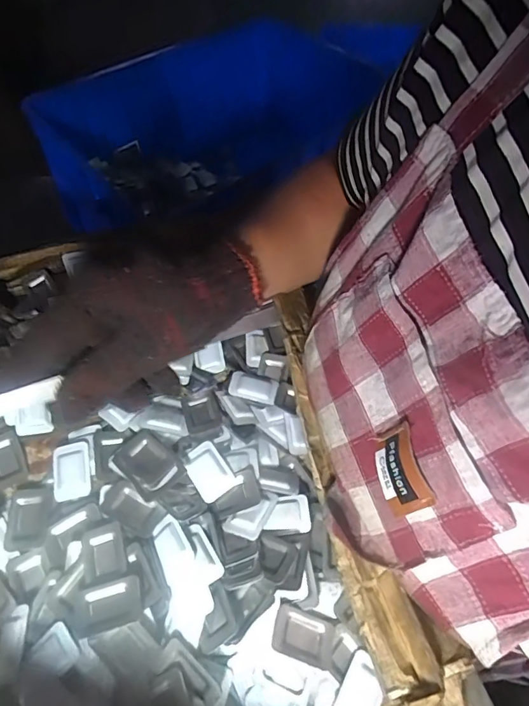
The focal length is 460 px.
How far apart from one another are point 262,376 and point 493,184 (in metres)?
0.228

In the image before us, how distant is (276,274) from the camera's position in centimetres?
33.7

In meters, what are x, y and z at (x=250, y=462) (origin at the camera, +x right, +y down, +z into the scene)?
(-0.010, 0.080, 0.338)

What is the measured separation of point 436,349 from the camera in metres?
0.239

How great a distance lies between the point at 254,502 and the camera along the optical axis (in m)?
0.319

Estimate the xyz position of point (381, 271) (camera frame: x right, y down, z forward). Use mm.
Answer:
(67, -46, 265)

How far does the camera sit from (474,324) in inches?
8.84

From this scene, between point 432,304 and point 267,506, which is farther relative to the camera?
point 267,506

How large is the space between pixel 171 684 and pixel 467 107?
346 millimetres

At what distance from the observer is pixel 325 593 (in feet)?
0.997

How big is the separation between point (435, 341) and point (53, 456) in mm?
279

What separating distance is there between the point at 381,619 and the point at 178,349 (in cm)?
20.4

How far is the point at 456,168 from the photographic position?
226 mm

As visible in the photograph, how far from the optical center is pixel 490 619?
0.219 m

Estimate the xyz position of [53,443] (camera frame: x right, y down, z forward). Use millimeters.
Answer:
(-161, 69, 354)

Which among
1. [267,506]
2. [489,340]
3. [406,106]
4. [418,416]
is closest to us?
[489,340]

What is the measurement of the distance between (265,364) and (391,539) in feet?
0.598

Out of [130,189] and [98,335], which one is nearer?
[98,335]

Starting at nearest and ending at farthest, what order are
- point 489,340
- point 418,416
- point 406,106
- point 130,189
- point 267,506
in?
1. point 489,340
2. point 418,416
3. point 406,106
4. point 267,506
5. point 130,189

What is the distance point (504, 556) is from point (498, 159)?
18.4cm

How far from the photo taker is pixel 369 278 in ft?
0.890

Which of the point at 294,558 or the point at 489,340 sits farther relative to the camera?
the point at 294,558

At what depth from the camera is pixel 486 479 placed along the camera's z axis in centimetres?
21.0
